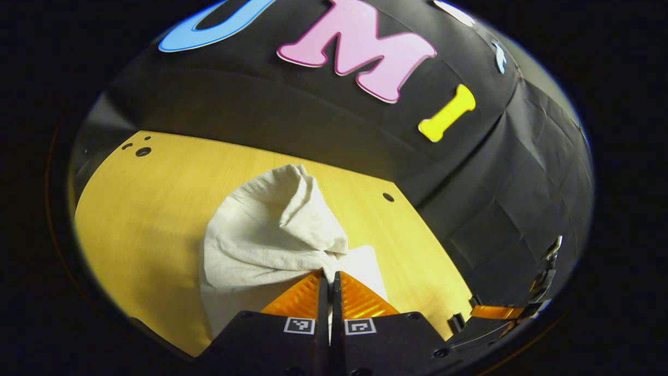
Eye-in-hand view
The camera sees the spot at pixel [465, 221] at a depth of 609 mm.
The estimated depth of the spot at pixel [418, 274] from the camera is 382 mm.
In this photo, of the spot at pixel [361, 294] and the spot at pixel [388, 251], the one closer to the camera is the spot at pixel [361, 294].
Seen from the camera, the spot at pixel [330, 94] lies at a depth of 382 mm.
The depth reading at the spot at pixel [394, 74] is 330 mm.
